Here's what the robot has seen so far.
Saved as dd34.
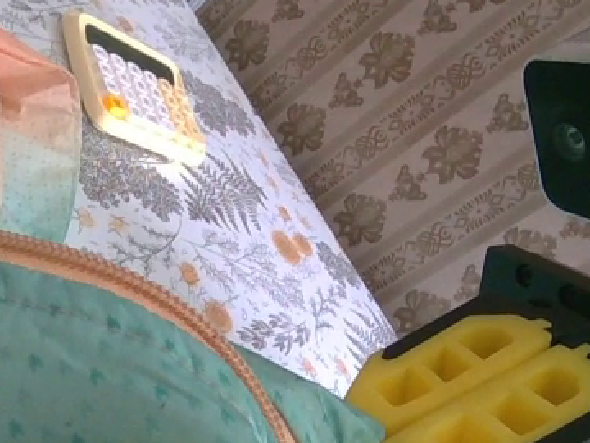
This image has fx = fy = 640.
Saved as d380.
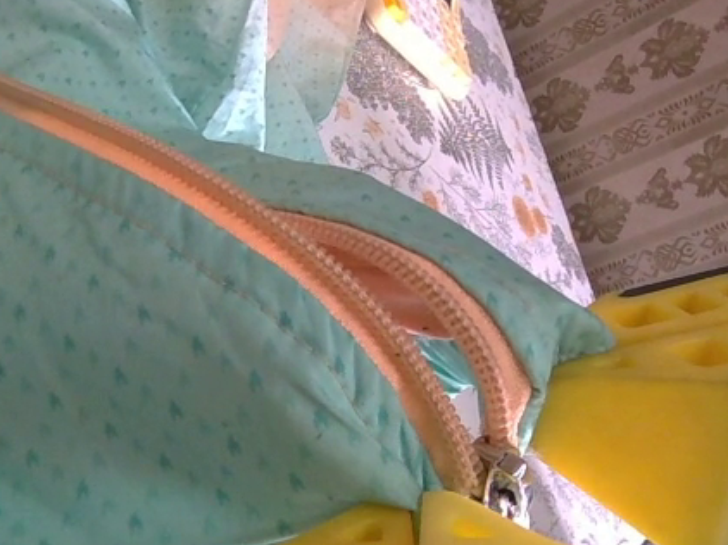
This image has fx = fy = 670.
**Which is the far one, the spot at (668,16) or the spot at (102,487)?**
The spot at (668,16)

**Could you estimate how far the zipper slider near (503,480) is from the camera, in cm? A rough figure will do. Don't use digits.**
Nine centimetres

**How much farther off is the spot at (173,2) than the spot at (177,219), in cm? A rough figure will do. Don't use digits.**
Sixteen centimetres

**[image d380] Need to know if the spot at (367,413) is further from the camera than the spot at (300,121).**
No

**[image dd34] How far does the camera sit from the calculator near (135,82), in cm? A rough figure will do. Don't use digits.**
Fifty-three centimetres

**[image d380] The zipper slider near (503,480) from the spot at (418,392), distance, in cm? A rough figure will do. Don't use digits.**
Two centimetres

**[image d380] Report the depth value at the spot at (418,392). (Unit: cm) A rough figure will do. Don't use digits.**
Nine centimetres

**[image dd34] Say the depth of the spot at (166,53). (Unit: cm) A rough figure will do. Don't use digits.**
Sixty-eight centimetres

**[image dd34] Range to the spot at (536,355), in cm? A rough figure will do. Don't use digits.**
Fifteen centimetres

